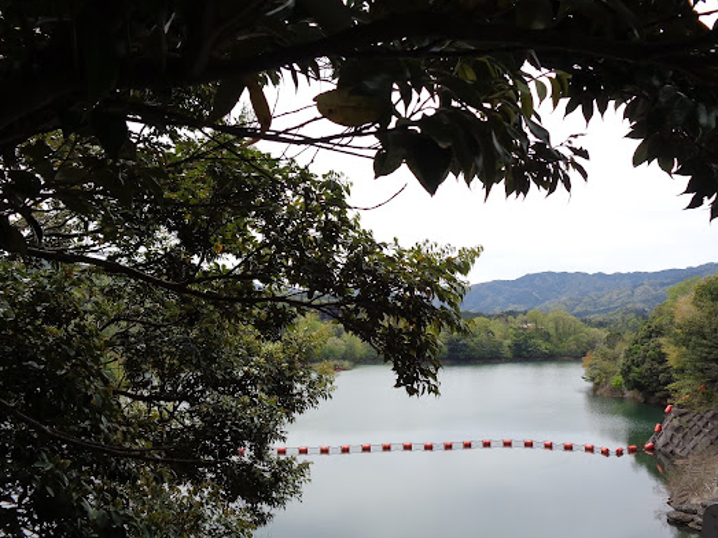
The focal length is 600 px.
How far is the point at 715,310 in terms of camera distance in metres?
14.2

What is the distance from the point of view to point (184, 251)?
2.56m

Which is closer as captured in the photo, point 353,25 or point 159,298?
point 353,25

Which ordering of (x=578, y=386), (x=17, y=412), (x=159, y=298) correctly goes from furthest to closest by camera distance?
(x=578, y=386) > (x=159, y=298) > (x=17, y=412)

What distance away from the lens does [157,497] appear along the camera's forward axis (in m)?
3.09

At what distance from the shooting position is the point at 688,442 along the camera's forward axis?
42.3 ft

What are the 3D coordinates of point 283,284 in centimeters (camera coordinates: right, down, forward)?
(-32, 7, 253)

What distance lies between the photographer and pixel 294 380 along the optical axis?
4.62 metres

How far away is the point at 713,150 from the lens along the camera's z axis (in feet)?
2.12

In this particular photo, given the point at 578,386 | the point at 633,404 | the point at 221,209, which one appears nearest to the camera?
the point at 221,209

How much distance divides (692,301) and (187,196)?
15.3 m

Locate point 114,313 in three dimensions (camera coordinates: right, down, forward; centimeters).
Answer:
(-134, 25, 328)

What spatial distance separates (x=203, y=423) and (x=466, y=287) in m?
2.36

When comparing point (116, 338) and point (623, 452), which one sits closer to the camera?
point (116, 338)

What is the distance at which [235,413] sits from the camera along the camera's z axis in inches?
156

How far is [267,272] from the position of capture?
2.35 metres

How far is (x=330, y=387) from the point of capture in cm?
510

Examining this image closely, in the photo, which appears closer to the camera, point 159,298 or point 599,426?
point 159,298

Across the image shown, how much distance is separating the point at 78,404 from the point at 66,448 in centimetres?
20

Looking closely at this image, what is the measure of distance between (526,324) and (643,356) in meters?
7.00

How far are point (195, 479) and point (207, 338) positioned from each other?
2.62 ft

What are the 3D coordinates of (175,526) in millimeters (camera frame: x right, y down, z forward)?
(-1084, 1517, 3501)

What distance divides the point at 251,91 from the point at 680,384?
640 inches
